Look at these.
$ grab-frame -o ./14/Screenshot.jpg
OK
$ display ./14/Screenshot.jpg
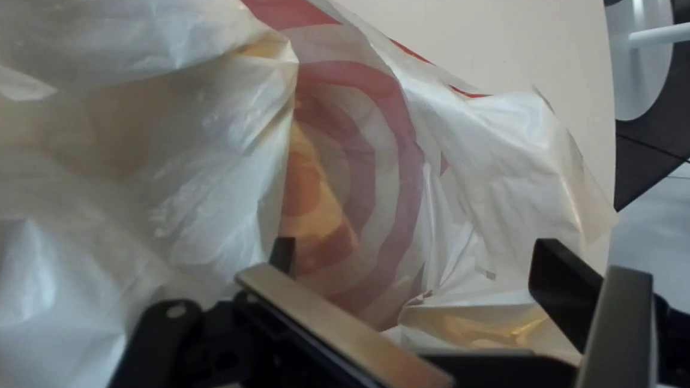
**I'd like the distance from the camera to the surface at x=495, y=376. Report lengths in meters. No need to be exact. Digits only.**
0.09

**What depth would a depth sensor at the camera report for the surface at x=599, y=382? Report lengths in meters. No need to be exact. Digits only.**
0.08

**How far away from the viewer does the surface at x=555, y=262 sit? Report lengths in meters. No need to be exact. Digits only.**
0.15

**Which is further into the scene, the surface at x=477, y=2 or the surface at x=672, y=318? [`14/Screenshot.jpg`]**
surface at x=477, y=2

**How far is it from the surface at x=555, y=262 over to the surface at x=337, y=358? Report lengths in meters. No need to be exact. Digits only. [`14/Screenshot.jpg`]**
0.10

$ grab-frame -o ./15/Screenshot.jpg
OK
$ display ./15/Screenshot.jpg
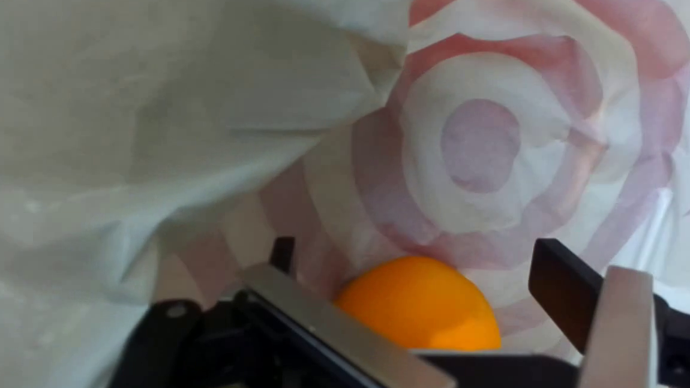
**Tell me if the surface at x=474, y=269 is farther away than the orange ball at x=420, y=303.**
Yes.

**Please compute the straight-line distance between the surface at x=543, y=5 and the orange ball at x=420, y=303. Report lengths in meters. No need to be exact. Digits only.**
0.14

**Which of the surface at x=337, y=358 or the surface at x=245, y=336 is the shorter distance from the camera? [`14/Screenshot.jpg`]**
surface at x=337, y=358

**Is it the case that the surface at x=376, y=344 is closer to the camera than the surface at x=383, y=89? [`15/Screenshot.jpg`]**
Yes.

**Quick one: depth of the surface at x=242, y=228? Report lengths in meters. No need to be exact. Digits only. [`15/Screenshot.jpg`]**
0.20

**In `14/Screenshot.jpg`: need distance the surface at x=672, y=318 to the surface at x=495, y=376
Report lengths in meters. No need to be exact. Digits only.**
0.06

